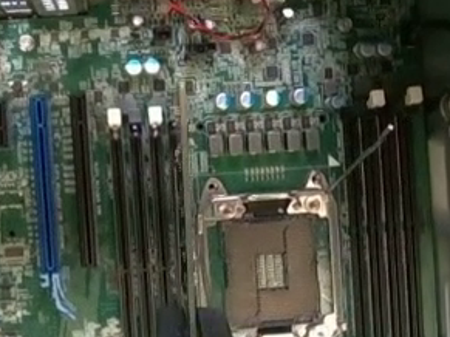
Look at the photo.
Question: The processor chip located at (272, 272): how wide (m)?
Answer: 0.048

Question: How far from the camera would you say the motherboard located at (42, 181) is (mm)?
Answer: 315

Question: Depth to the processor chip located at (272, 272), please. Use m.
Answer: 0.328

